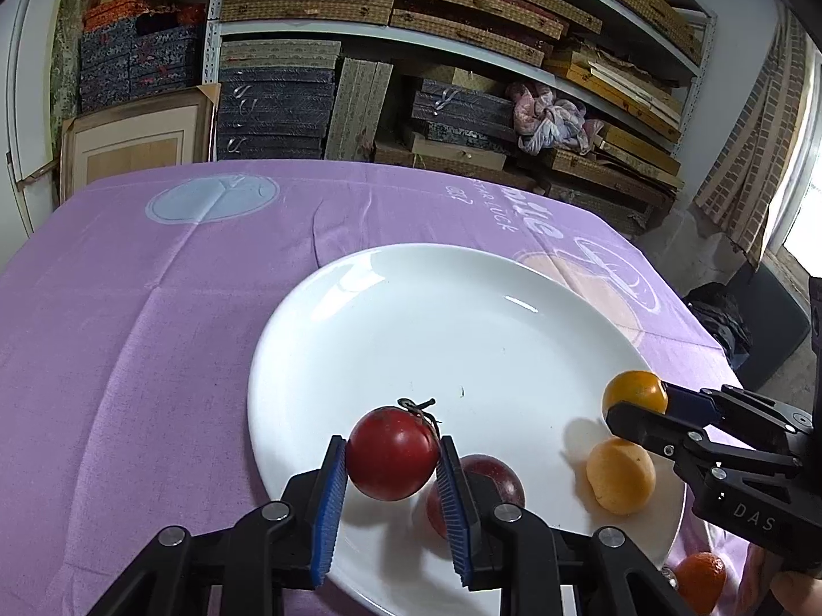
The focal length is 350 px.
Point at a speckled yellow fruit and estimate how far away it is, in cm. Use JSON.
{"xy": [621, 468], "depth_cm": 14.7}
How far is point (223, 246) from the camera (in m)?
0.275
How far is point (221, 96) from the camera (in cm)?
82.4
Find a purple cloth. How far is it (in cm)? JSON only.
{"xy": [91, 386], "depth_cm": 15.9}
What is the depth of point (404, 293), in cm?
23.9
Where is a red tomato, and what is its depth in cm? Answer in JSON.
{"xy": [392, 448], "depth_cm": 10.9}
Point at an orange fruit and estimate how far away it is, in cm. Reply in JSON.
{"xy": [637, 386], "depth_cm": 14.9}
